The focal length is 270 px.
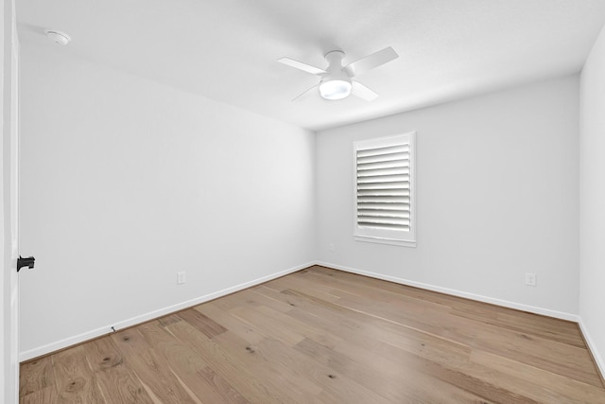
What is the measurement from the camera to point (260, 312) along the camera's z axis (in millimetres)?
2850

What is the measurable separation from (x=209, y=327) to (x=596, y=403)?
2.80m

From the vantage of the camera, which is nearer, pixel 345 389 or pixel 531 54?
pixel 345 389

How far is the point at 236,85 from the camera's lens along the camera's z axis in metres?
2.79

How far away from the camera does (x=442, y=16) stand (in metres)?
1.75

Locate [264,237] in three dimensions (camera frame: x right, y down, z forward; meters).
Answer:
(-0.55, 0.50, 3.83)

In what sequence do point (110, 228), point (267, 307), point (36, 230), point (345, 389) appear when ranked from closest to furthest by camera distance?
point (345, 389)
point (36, 230)
point (110, 228)
point (267, 307)

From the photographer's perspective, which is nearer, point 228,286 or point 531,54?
point 531,54

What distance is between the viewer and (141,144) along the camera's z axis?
262 centimetres

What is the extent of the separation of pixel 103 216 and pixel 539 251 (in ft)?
13.8

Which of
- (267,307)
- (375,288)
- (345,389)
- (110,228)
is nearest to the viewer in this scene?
(345,389)

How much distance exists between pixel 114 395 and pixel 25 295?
1101 mm

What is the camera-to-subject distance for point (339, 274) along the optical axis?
4.14 metres

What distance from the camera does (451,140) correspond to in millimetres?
3256

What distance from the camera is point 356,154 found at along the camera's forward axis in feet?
13.6

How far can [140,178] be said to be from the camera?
8.57 feet

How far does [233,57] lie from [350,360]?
260cm

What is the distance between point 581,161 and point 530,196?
48 cm

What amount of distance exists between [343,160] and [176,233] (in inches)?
106

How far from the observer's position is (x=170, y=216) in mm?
2840

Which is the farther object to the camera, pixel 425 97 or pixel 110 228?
pixel 425 97

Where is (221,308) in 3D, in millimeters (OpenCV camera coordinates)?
(-888, 1173, 2943)

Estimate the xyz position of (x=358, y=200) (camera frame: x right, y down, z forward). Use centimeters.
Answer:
(87, -3, 416)
